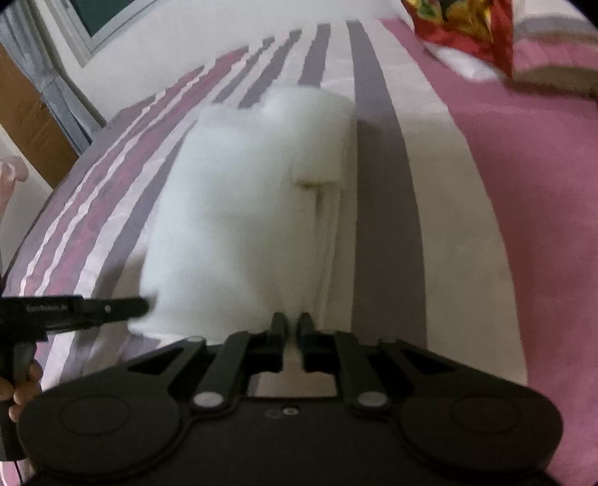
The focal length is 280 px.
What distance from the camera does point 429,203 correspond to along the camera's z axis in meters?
0.194

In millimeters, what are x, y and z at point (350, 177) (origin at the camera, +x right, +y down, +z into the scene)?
(52, -68, 235)

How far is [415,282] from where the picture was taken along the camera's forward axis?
165mm

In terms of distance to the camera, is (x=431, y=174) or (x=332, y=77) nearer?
(x=431, y=174)

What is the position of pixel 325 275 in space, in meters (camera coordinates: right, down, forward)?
(0.021, 0.013, 0.174)

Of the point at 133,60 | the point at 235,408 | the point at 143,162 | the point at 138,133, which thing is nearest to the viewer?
the point at 235,408

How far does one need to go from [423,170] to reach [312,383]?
0.622 feet

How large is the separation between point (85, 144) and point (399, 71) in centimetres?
150.2

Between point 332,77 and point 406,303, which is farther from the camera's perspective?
point 332,77

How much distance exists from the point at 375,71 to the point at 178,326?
453 millimetres

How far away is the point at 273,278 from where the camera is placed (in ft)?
0.511

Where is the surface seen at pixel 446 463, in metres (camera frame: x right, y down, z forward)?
(0.027, 0.037, 0.033)

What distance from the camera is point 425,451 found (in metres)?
0.037

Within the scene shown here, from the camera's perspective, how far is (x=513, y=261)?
0.478 ft

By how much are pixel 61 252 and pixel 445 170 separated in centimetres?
60.4

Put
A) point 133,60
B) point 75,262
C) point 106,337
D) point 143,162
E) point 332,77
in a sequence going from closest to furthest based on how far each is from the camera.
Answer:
point 106,337 → point 75,262 → point 332,77 → point 143,162 → point 133,60

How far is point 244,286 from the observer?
0.159 metres

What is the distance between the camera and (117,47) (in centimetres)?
81.4

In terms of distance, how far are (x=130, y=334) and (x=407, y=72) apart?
49.7cm

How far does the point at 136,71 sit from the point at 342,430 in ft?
4.747

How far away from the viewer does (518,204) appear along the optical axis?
165mm

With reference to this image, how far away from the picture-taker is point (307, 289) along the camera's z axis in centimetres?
15.3

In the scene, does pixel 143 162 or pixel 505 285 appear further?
pixel 143 162
